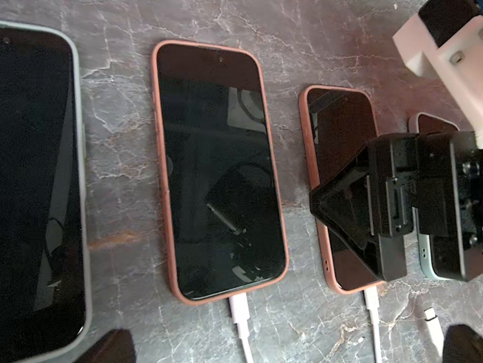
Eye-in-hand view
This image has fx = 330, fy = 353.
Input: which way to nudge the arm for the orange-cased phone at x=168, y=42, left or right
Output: Left
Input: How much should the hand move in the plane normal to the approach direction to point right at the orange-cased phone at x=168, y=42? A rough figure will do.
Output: 8 cm to the left; 6 cm up
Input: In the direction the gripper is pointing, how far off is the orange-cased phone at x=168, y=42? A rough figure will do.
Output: 15 cm
